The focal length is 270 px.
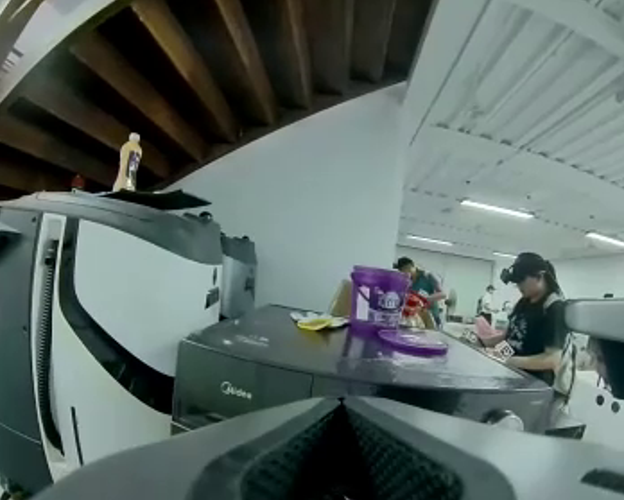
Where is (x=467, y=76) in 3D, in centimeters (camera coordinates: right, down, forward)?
(114.2, -135.0, 168.3)

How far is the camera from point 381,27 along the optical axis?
126.9 centimetres

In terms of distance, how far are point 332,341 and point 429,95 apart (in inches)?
76.76

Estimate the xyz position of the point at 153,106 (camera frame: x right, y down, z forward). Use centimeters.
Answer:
(-81.5, -73.3, 122.1)

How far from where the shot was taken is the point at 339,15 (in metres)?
1.116

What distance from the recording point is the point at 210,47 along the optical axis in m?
1.087

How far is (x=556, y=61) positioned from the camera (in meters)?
1.210

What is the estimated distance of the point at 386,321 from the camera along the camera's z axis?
64.5 centimetres

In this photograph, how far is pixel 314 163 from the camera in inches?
70.51

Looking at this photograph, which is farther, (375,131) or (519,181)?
(519,181)

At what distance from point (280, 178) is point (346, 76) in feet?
2.622

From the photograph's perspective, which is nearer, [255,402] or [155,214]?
[255,402]

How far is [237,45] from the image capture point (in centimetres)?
107.2

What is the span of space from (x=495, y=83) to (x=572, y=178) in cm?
192.4

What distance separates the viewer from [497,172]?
2.882 metres

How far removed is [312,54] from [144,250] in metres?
1.493

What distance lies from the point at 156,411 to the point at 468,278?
13.698 ft

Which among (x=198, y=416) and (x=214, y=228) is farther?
(x=214, y=228)

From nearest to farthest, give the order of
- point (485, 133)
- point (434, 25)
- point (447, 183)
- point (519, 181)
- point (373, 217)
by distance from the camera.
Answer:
1. point (434, 25)
2. point (373, 217)
3. point (485, 133)
4. point (519, 181)
5. point (447, 183)

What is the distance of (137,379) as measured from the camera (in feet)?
1.677

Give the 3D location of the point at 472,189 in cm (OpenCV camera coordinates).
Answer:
(227.2, -90.5, 345.4)

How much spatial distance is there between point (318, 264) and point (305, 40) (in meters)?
1.312

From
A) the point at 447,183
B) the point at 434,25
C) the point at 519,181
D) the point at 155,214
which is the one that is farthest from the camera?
the point at 447,183
